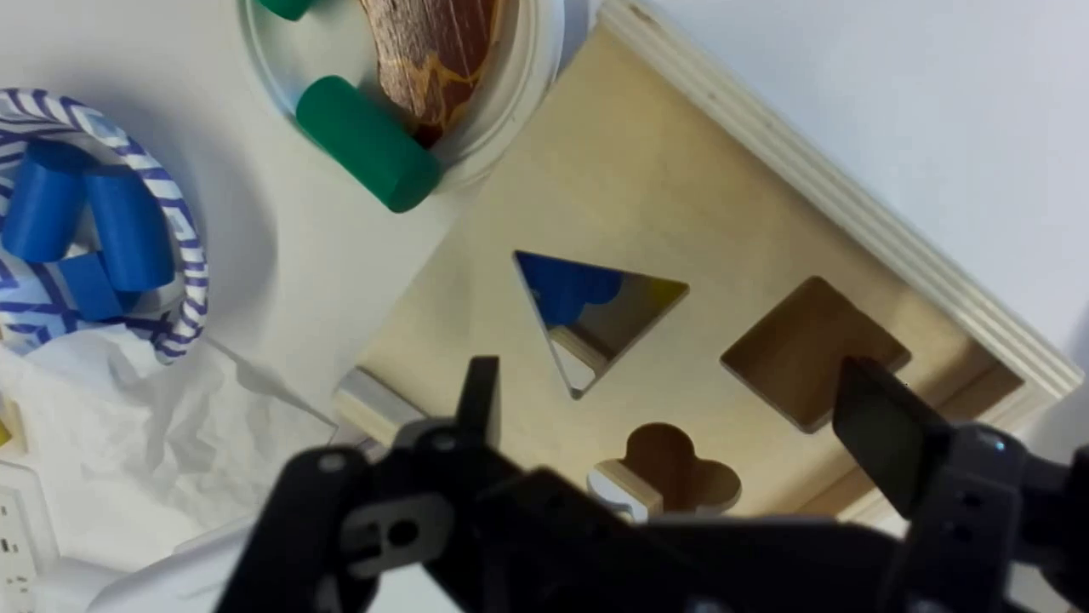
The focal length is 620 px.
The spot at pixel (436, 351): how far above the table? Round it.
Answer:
approx. 14 centimetres
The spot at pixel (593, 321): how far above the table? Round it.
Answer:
approx. 13 centimetres
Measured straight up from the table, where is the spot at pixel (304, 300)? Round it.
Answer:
approx. 0 centimetres
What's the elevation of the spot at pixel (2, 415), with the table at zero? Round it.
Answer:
approx. 0 centimetres
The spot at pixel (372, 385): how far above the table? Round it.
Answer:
approx. 14 centimetres
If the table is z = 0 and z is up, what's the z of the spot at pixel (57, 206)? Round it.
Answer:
approx. 2 centimetres
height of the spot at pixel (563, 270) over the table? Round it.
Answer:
approx. 13 centimetres
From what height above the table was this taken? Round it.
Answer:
approx. 29 centimetres
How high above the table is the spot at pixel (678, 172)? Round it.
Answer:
approx. 14 centimetres
